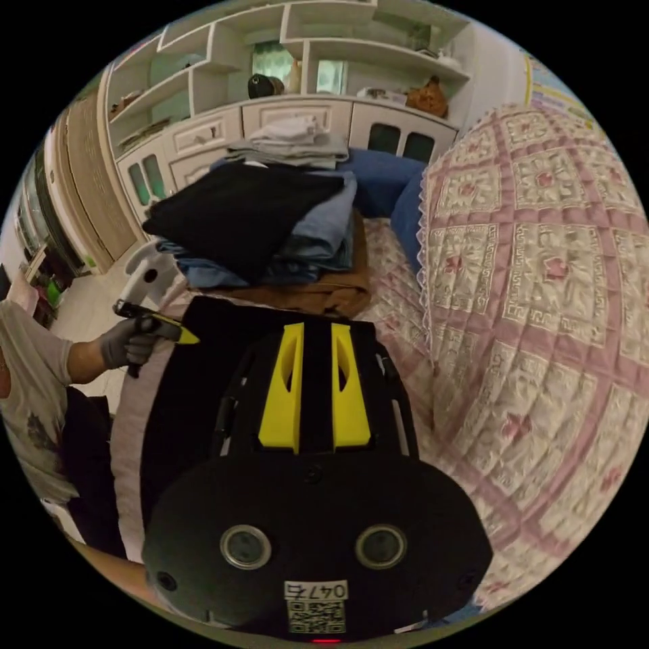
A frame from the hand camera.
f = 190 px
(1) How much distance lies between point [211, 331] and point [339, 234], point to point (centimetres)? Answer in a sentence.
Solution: It's about 30.0 centimeters.
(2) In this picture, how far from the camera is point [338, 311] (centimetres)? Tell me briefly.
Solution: About 36.3 centimeters.
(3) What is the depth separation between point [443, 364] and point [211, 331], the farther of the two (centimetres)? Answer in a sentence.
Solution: I'd say 6.8 centimeters.
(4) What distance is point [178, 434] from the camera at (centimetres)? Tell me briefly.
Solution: 23.3 centimeters or so.
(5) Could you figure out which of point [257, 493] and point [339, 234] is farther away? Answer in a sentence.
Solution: Point [339, 234] is farther.
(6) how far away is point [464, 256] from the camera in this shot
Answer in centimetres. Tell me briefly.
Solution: About 24.2 centimeters from the camera.
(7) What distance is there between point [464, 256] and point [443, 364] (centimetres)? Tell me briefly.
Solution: Around 17.6 centimeters, point to point.
